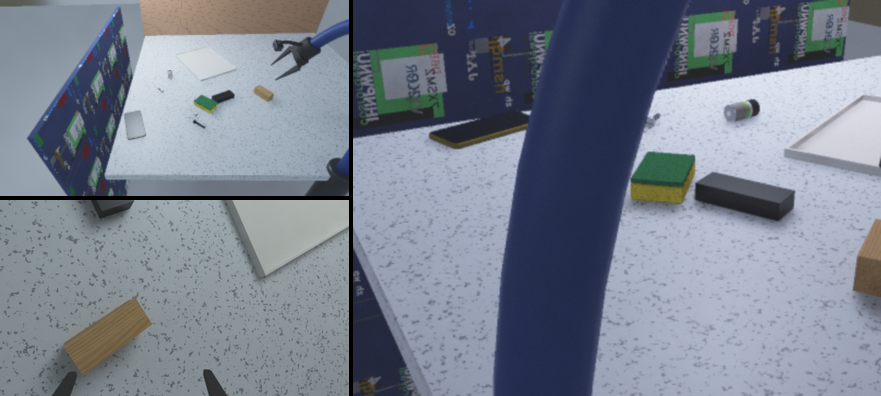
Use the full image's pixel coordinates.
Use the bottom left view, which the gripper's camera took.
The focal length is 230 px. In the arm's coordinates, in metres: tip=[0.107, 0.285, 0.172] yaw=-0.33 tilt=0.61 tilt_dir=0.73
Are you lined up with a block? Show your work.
Block: at (107, 335)
Going straight down, the gripper lands at: (113, 350)
Gap right in the picture ≈ -0.006 m
Gap up in the picture ≈ 0.014 m
Picture right, in the arm's axes = (cos(yaw), sin(yaw)) = (cos(-0.33), sin(-0.33)) = (0.946, -0.324)
Picture up, in the arm's axes = (-sin(yaw), cos(yaw)) = (0.324, 0.946)
Move = gap right × picture right + gap up × picture up = -0.006 × (0.946, -0.324) + 0.014 × (0.324, 0.946) = (-0.001, 0.015) m
Goal = tip + move = (0.107, 0.285) + (-0.001, 0.015) = (0.106, 0.300) m
Distance to move = √((-0.001)² + 0.015²) = 0.015 m
Lined up (within 0.02 m)? 0.015 < 0.02, so yes
